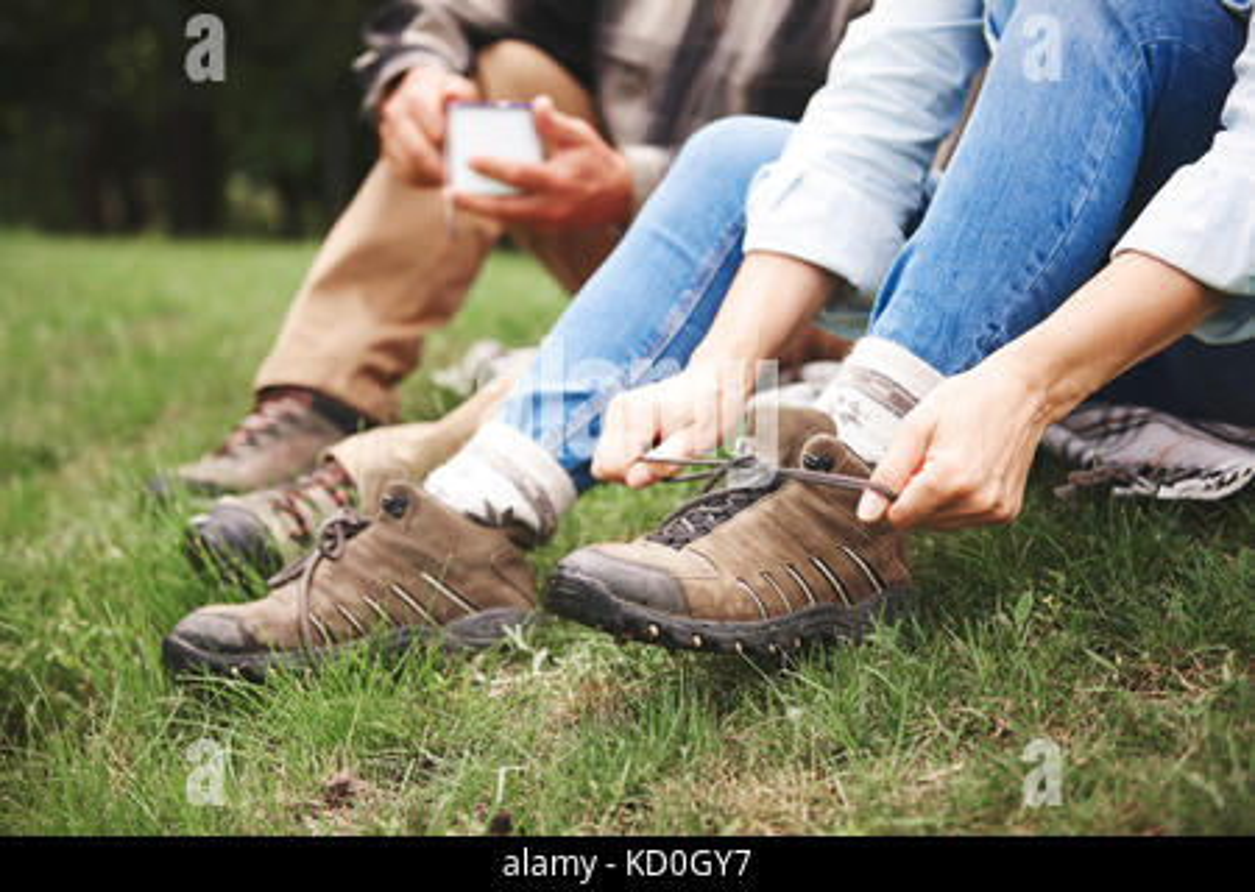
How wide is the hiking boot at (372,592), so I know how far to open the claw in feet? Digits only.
0.3
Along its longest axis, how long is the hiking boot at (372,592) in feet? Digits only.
0.9
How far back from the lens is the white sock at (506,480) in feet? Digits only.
4.2
